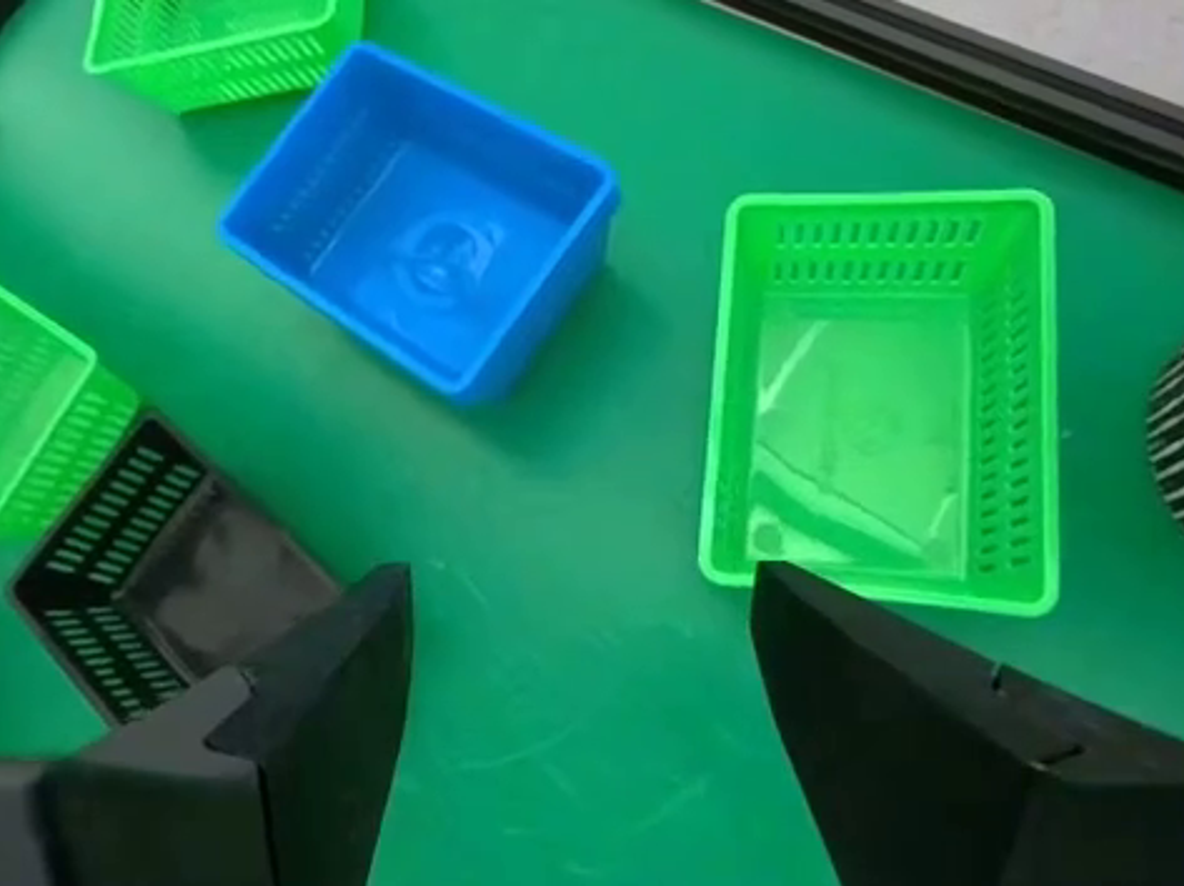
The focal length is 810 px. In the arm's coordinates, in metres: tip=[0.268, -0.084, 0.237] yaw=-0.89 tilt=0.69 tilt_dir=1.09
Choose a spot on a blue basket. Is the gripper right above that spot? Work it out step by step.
Blue basket: pixel (419, 211)
Going straight down, the gripper lands at: (711, 649)
Gap right in the image ≈ -0.130 m
Gap up in the image ≈ 0.216 m
Image right, in the arm's axes = (cos(yaw), sin(yaw)) = (cos(-0.89), sin(-0.89)) = (0.629, -0.777)
Image up, in the arm's axes = (-sin(yaw), cos(yaw)) = (0.777, 0.629)
Move = gap right × image right + gap up × image up = -0.130 × (0.629, -0.777) + 0.216 × (0.777, 0.629) = (0.086, 0.237) m
Target = tip + move = (0.268, -0.084) + (0.086, 0.237) = (0.354, 0.153) m
Length of the move = √(0.086² + 0.237²) = 0.252 m
Lined up (within 0.02 m)? 0.252 ≥ 0.02, so no
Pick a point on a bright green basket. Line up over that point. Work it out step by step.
Bright green basket: pixel (196, 51)
Going straight down, the gripper lands at: (711, 649)
Gap right in the image ≈ -0.239 m
Gap up in the image ≈ 0.303 m
Image right, in the arm's axes = (cos(yaw), sin(yaw)) = (cos(-0.89), sin(-0.89)) = (0.629, -0.777)
Image up, in the arm's axes = (-sin(yaw), cos(yaw)) = (0.777, 0.629)
Move = gap right × image right + gap up × image up = -0.239 × (0.629, -0.777) + 0.303 × (0.777, 0.629) = (0.085, 0.376) m
Target = tip + move = (0.268, -0.084) + (0.085, 0.376) = (0.353, 0.292) m
Length of the move = √(0.085² + 0.376²) = 0.385 m
Lined up before moving (within 0.02 m)? 0.385 ≥ 0.02, so no
